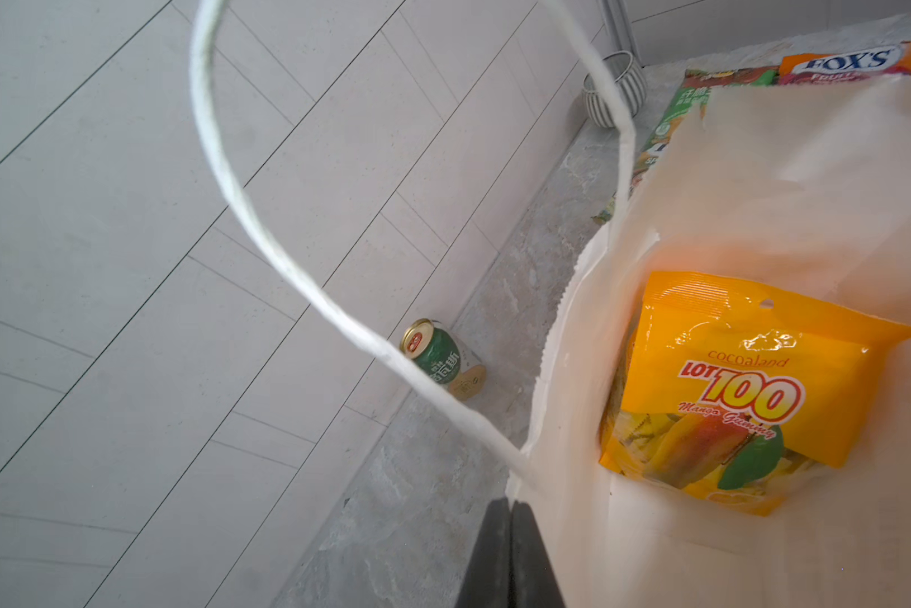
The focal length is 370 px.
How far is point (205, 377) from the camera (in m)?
0.438
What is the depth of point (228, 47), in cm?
38.4
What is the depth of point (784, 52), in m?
0.529
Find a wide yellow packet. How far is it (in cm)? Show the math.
Pixel: (749, 367)
Edge pixels: (726, 505), (787, 292)
Size in pixels = √((787 − 726)² + (505 − 292)²) = 222 px
Actual size ≈ 12.4 cm
Depth = focal length × actual size ÷ size in pixels = 370 × 12.4 ÷ 222 = 20.7 cm
